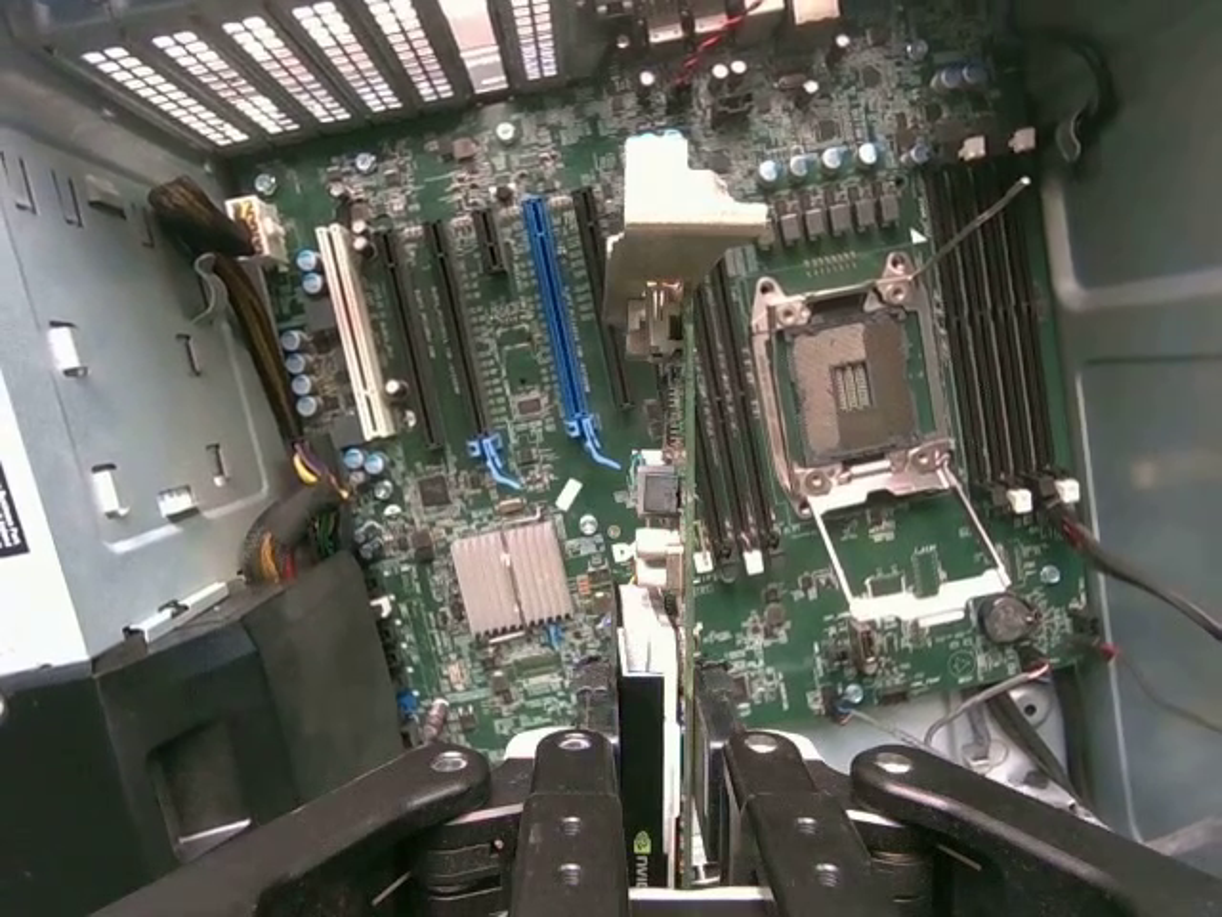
If the right half of the photo were blacked out, could you still see the square processor socket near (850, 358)?
Answer:
No
Suppose two grippers wait at opposite side edges of the image. Which one, right or left, has the longer reach to the square processor socket?
Answer:
Left
